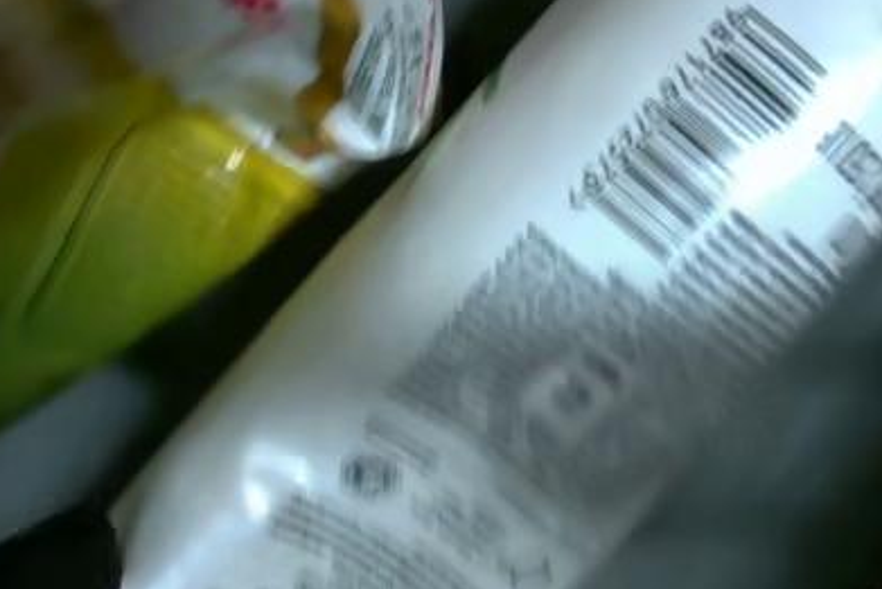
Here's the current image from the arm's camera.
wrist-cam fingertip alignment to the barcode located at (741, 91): right by 0.03 meters and up by 0.06 meters
